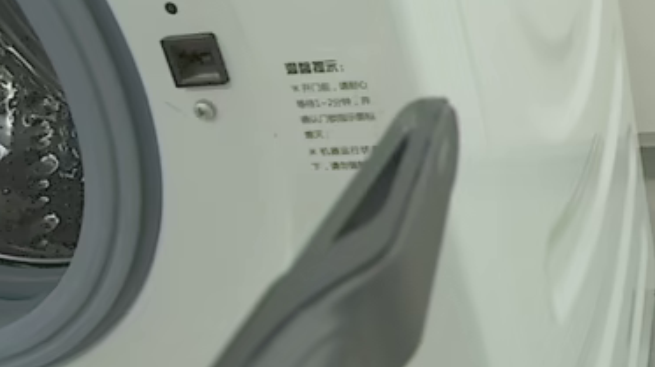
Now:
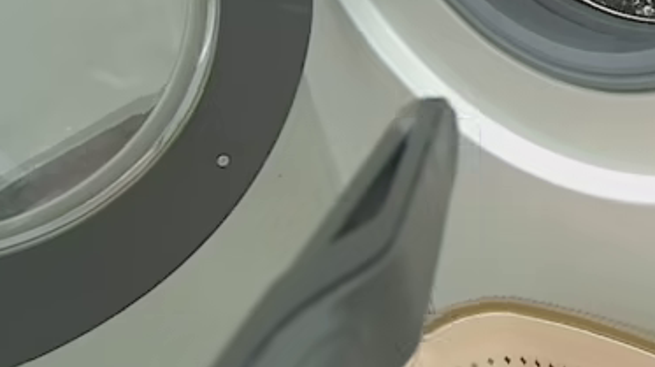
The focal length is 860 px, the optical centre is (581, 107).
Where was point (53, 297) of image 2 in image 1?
out of view
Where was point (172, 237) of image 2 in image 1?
out of view
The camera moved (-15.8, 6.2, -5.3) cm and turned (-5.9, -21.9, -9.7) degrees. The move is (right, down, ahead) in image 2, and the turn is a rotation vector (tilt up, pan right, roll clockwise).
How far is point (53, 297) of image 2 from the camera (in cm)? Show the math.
In image 1: out of view, so can't triangulate
Depth ≈ 52.2 cm
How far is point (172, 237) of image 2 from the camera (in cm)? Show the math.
In image 1: out of view, so can't triangulate
Depth ≈ 56.7 cm
